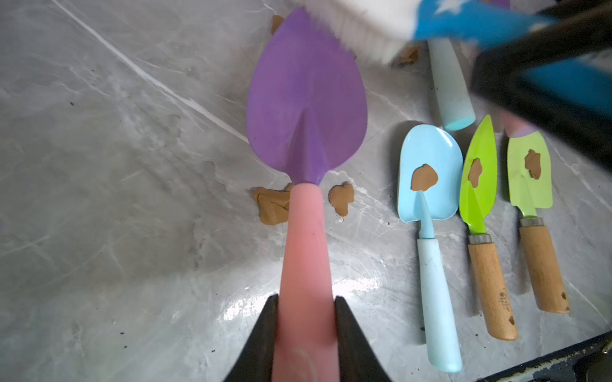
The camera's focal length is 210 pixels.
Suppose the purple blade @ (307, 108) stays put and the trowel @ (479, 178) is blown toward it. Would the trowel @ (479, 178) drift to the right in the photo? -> no
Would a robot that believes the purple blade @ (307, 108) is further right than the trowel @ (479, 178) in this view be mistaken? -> yes
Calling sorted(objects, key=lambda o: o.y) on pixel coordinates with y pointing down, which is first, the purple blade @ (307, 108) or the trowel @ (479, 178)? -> the purple blade
